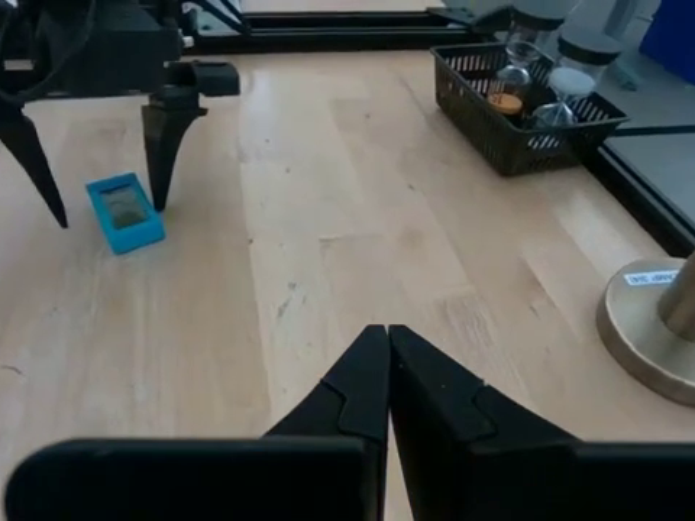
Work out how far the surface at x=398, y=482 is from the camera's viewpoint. 8.8 in
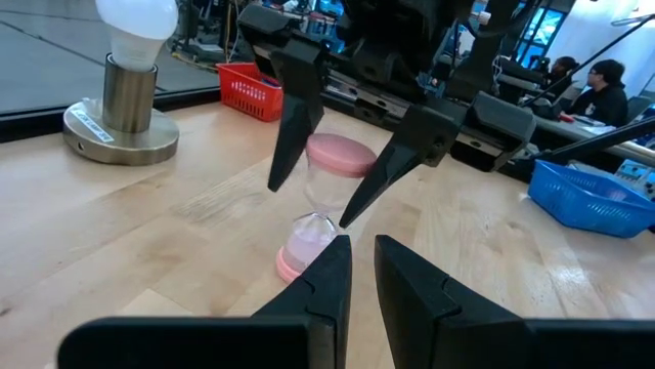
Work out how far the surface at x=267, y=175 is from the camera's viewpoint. 14.0 in
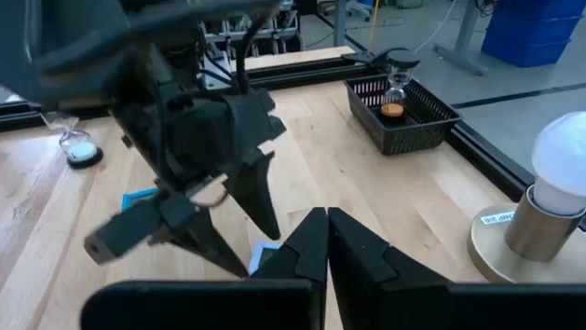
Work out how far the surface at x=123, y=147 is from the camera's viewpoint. 18.0 in
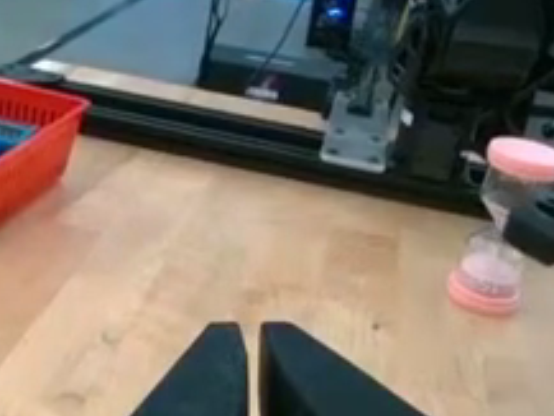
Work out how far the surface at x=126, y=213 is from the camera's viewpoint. 21.7 in
